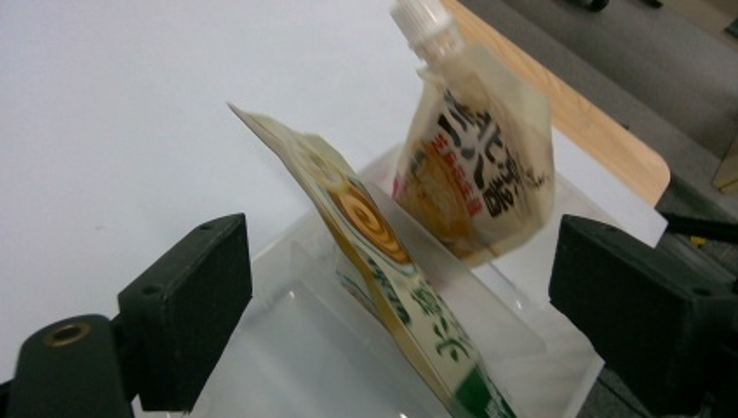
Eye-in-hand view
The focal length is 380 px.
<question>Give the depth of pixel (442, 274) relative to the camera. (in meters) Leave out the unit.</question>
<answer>0.213</answer>
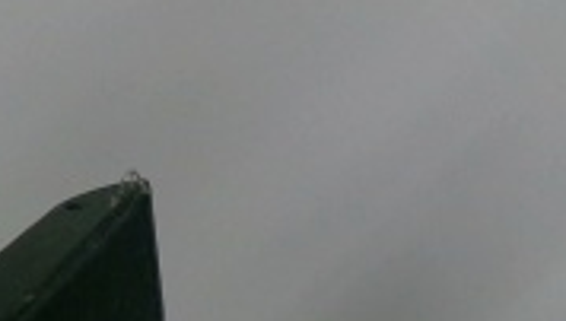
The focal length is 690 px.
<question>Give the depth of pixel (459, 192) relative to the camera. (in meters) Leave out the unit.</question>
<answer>0.165</answer>
